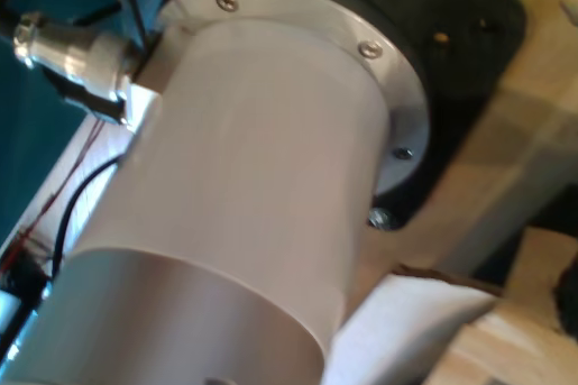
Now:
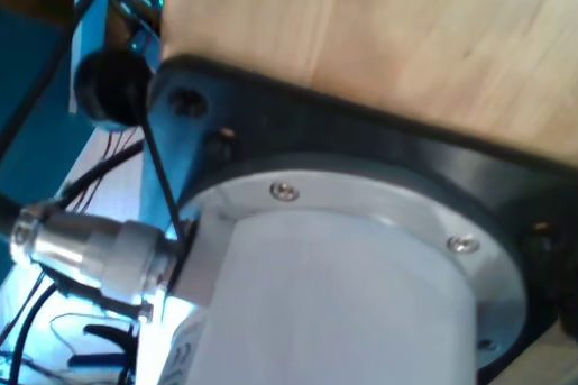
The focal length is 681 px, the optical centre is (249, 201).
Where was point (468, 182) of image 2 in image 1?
out of view
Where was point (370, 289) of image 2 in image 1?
[282, 72]
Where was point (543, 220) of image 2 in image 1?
[440, 31]
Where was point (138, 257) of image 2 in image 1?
[110, 59]
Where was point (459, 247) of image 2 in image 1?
[367, 53]
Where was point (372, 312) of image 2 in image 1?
[279, 88]
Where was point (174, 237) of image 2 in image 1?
[141, 44]
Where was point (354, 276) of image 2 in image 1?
[270, 62]
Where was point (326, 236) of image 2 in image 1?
[254, 34]
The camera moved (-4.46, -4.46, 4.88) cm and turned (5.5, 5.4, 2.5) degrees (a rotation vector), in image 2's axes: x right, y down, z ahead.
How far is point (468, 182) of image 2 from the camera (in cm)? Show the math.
Same point in image 1: out of view, so can't triangulate
Estimated depth ≈ 19.6 cm
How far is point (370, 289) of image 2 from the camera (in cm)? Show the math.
Same point in image 1: (282, 72)
Lens distortion: small
Corrected for the turn = (282, 72) rotated by (-5.5, -5.4, -2.5) degrees = (214, 139)
Shift in x = 214 − 370 = -156 px
Pixels from centre = 214 − 249 = -35 px
Depth = (focal length × move right − pixels from centre × move ahead) ÷ shift = (681 × (-4.46) − (-35) × 4.88) ÷ (-156) = (-3037.26 − (-170.8)) ÷ (-156) = -2866.46 ÷ (-156) = 18.4 cm
